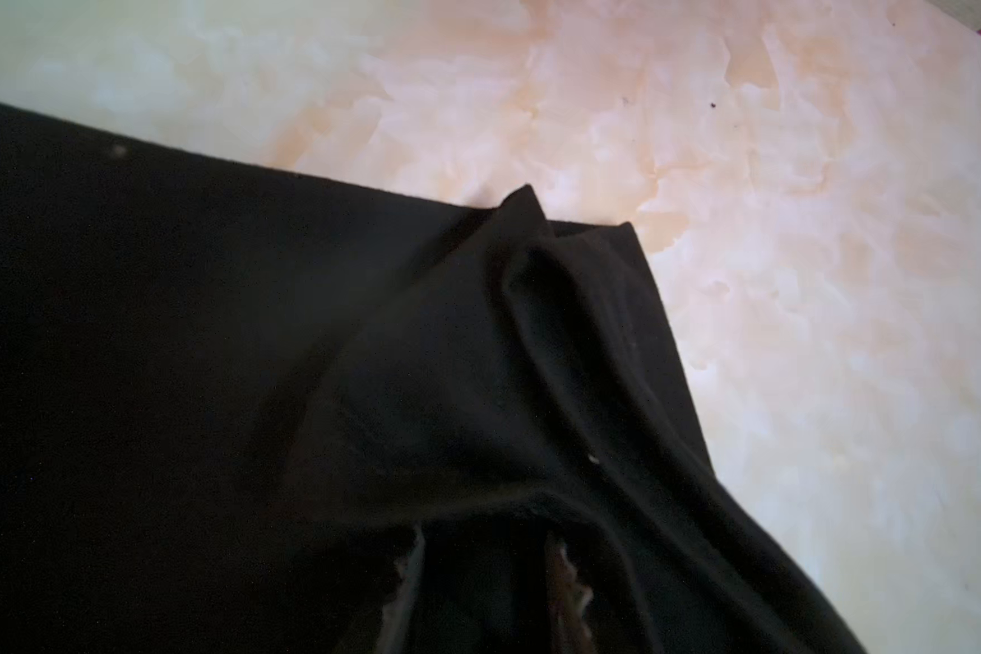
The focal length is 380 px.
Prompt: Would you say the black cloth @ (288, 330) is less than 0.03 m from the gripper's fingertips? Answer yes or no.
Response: No

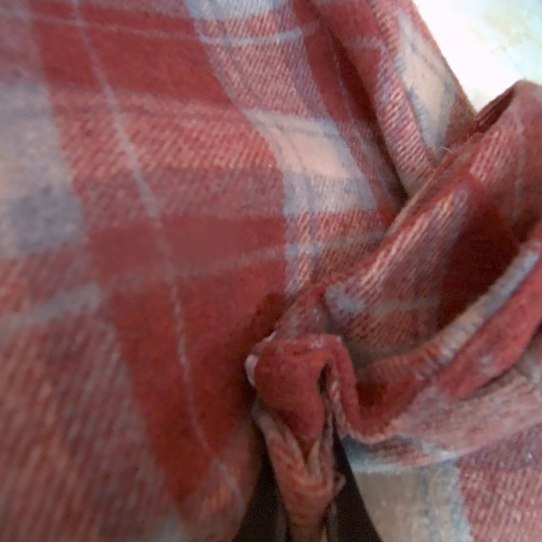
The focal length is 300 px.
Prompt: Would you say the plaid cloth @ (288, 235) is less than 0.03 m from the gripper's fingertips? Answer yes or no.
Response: No

